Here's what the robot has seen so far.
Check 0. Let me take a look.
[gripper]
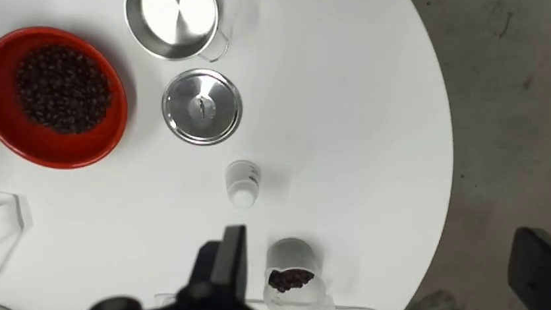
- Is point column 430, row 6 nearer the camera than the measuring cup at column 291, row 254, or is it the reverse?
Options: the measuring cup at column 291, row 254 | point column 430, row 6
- the measuring cup at column 291, row 254
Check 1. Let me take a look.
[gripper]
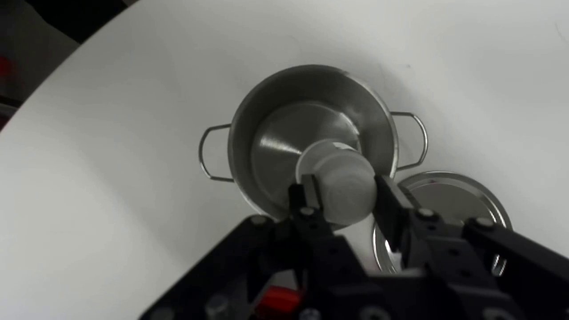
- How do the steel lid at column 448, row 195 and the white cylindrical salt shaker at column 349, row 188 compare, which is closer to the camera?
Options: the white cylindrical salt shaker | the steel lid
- the white cylindrical salt shaker
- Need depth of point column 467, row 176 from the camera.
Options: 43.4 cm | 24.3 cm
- 24.3 cm
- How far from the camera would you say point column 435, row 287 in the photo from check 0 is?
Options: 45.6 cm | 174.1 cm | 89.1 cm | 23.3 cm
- 174.1 cm
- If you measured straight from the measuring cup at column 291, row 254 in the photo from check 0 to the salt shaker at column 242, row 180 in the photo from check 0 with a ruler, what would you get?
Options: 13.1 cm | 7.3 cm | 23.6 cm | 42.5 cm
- 13.1 cm
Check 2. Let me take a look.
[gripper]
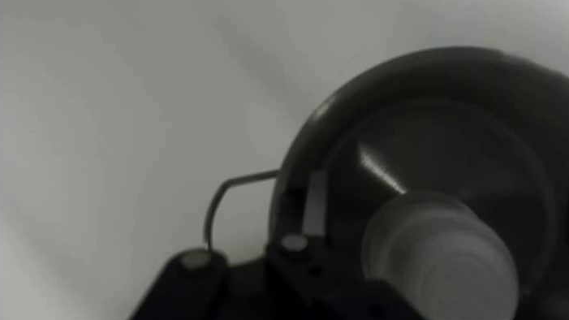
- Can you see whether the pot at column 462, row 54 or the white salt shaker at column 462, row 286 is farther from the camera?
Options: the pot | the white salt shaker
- the pot
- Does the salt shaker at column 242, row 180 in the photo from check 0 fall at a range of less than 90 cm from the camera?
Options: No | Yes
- Yes
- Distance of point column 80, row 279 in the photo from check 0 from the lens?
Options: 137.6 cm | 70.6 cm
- 70.6 cm
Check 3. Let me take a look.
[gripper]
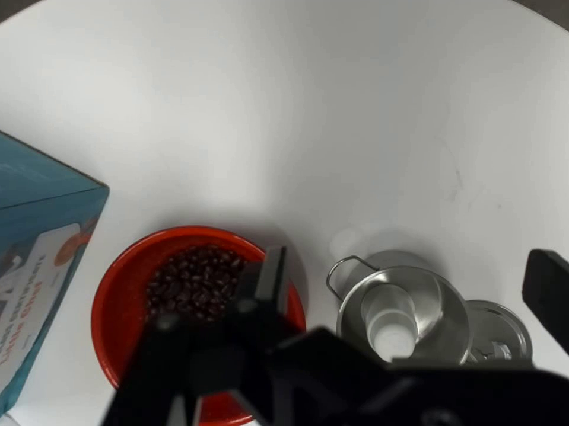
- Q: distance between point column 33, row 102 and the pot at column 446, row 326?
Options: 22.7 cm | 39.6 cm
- 39.6 cm
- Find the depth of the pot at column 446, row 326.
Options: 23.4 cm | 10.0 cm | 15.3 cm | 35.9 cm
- 35.9 cm
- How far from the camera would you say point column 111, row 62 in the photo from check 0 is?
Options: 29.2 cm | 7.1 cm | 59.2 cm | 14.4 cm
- 59.2 cm
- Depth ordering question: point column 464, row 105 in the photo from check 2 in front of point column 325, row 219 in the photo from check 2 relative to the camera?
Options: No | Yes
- No
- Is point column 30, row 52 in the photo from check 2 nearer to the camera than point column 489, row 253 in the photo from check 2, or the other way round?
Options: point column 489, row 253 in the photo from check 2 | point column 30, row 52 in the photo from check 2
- point column 489, row 253 in the photo from check 2
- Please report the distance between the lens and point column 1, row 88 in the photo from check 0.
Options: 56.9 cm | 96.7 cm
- 56.9 cm
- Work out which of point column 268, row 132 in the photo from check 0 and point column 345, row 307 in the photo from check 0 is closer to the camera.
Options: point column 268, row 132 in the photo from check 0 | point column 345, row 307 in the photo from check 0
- point column 268, row 132 in the photo from check 0
